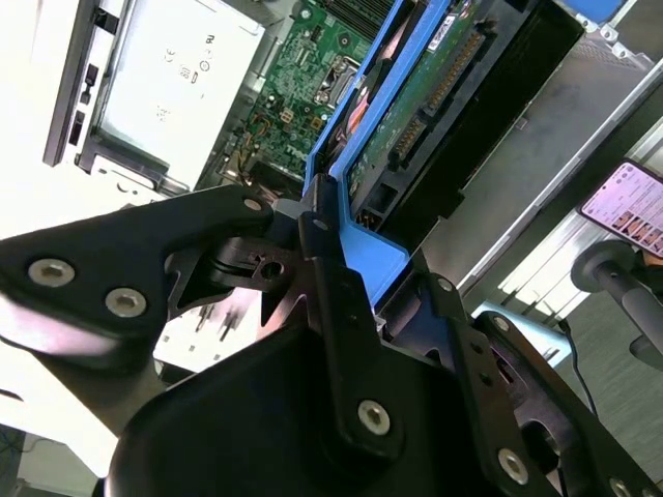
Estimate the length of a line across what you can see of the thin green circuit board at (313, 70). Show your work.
Actual size ≈ 15.7 cm
Edge pixels: (268, 163), (338, 20)
Size in the image = √((338 − 268)² + (163 − 20)²) = 159 px
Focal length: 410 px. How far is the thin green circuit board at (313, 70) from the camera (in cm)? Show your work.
Distance = focal length × actual size ÷ size in the image = 410 × 15.7 ÷ 159 = 40.5 cm
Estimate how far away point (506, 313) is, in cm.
54.9
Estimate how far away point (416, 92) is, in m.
0.131
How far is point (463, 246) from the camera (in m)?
0.398
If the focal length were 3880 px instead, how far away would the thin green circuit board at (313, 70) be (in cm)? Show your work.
Distance = focal length × actual size ÷ size in the image = 3880 × 15.7 ÷ 159 = 383.1 cm
